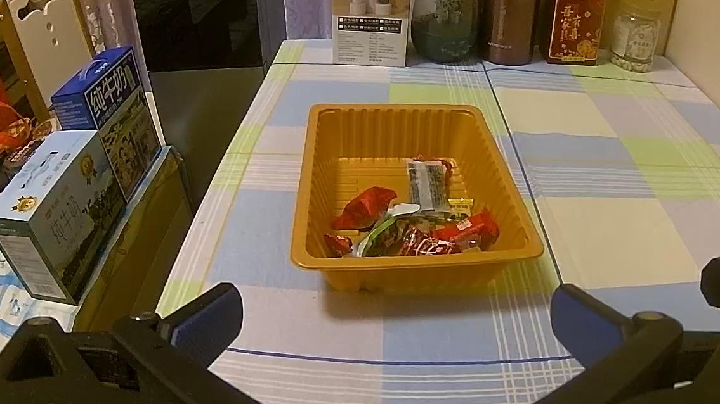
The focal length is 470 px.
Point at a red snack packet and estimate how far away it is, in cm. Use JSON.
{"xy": [372, 202], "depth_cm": 46.9}
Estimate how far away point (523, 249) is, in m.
0.391
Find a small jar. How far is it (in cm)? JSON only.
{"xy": [637, 19], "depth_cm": 81.3}
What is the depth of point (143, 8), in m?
0.936
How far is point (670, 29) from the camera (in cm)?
92.1
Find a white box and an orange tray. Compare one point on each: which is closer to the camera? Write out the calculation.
White box: at (369, 27), depth: about 78.9 cm
Orange tray: at (358, 147), depth: about 59.2 cm
Comparison: 59.2 < 78.9
Closer: orange tray
